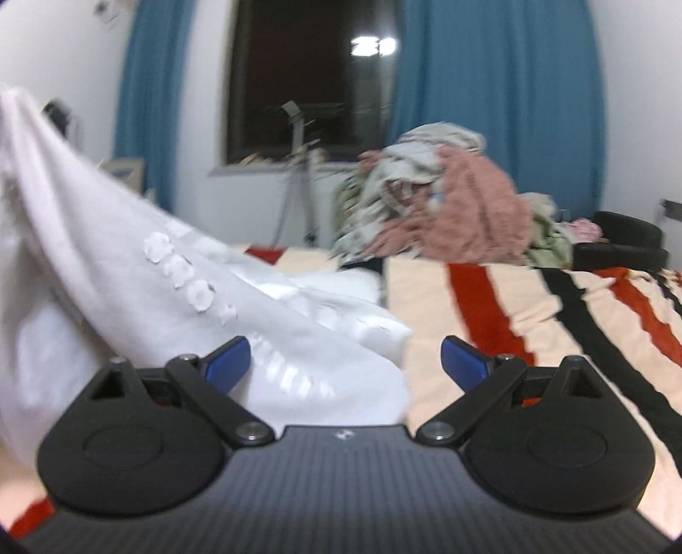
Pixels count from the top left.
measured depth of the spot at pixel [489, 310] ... 0.5m
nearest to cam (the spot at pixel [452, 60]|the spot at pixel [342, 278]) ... the spot at pixel [342, 278]
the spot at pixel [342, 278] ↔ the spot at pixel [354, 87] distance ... 1.6m
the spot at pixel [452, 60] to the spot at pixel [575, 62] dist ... 0.9m
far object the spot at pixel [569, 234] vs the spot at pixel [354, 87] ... the spot at pixel [354, 87]
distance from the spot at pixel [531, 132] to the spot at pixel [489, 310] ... 1.5m
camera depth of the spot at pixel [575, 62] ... 1.3m
